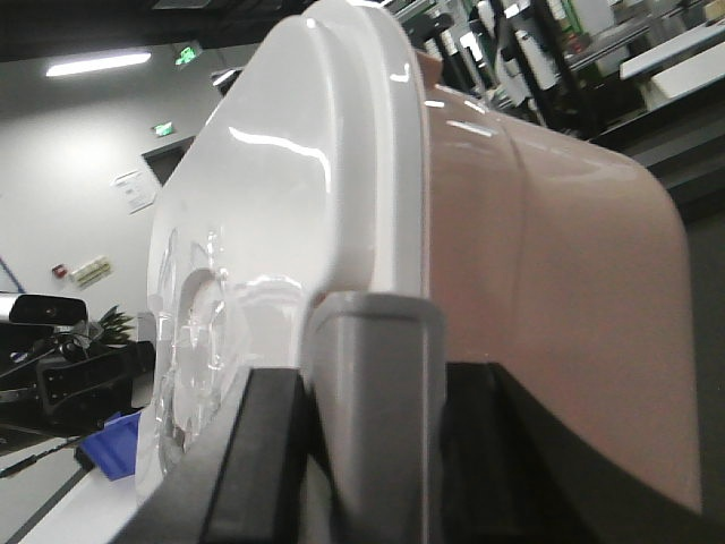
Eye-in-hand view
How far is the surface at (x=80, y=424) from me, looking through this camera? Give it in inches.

15.9 inches

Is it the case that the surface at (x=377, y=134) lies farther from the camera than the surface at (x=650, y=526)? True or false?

true

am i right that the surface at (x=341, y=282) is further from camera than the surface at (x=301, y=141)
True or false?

false

